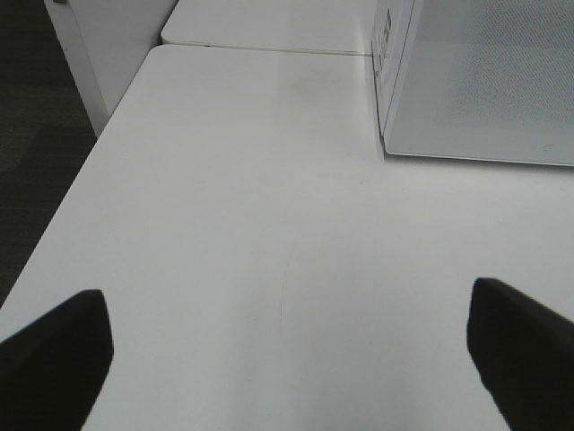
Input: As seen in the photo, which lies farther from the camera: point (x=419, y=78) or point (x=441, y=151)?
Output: point (x=441, y=151)
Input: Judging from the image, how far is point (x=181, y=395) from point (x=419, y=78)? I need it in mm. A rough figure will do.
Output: 357
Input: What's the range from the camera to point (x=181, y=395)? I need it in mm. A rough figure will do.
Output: 343
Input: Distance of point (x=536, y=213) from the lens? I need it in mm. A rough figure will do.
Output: 480
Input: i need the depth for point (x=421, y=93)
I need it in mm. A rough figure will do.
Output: 453
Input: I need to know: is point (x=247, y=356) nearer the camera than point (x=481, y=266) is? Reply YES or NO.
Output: YES
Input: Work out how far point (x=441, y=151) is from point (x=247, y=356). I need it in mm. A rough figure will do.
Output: 315
